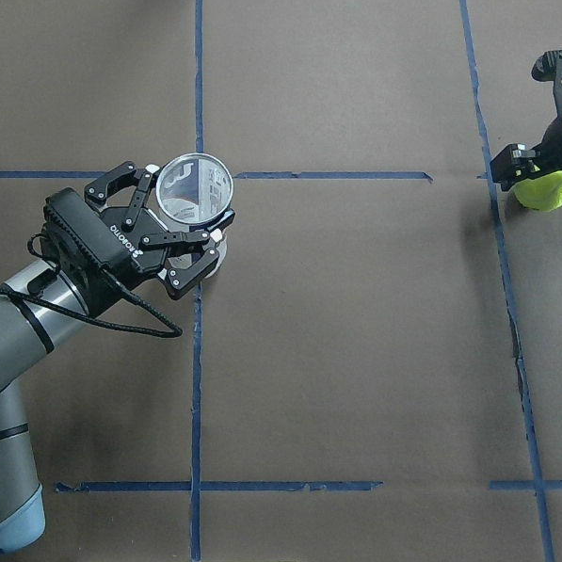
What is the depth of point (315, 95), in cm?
94.4
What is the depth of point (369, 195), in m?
0.891
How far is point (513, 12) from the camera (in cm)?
99.3
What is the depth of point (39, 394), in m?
0.792
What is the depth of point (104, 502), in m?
0.749
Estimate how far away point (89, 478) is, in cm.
75.9
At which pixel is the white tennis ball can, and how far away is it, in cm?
(193, 188), 74.5 cm
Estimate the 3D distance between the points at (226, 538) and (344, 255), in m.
0.373
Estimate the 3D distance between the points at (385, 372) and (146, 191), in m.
0.379
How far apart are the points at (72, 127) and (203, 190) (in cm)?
28.0
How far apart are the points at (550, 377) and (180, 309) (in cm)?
45.9
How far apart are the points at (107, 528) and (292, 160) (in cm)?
51.9
